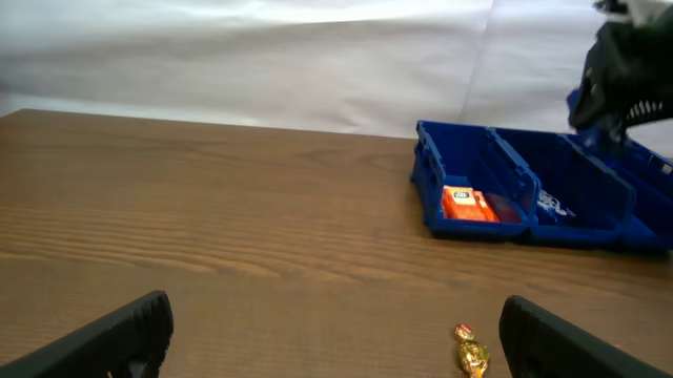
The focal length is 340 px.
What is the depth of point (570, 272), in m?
0.352
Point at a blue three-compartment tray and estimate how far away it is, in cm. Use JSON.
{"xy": [512, 163], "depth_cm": 38.5}
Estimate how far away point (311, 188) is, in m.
0.458
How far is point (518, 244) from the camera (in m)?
0.384
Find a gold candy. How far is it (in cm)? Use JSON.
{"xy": [473, 352], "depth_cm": 25.2}
